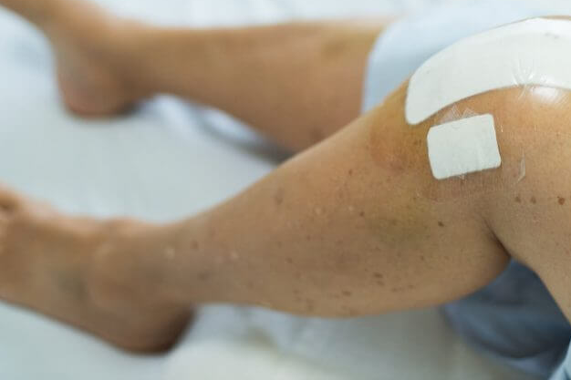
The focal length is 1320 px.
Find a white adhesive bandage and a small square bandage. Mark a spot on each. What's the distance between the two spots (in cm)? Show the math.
White adhesive bandage: pixel (544, 67), depth ≈ 91.8 cm
Small square bandage: pixel (463, 147), depth ≈ 91.6 cm
Offset across the image ≈ 7.9 cm
Depth offset = 91.8 − 91.6 = 0.2 cm
Distance = √(offset across the image² + depth offset²) = √(7.9² + 0.2²) = 7.9 cm
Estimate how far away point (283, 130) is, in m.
1.267
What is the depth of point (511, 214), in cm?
91.3
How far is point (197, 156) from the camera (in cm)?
134.9
